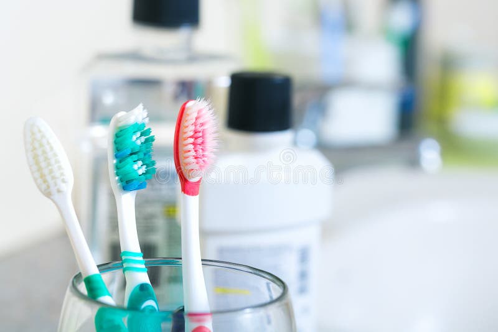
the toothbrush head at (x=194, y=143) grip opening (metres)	0.014
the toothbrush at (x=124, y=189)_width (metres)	0.011
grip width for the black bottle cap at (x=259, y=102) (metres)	0.030
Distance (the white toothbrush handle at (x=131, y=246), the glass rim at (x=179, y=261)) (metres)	0.019
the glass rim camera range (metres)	0.321
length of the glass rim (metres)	0.072
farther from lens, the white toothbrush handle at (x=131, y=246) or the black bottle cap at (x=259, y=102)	black bottle cap
